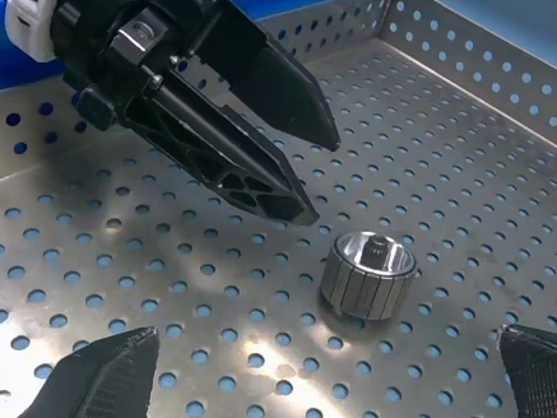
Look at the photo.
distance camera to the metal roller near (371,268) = 21.5 cm
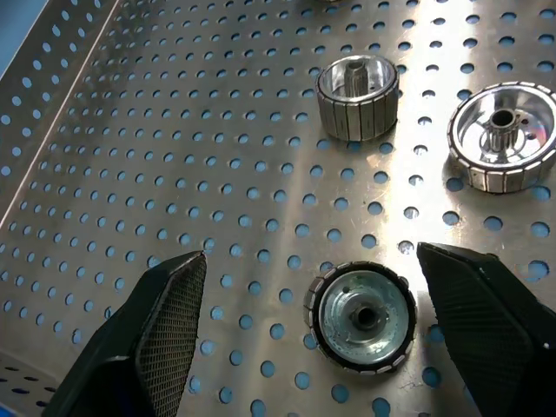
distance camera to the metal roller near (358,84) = 15.8 cm
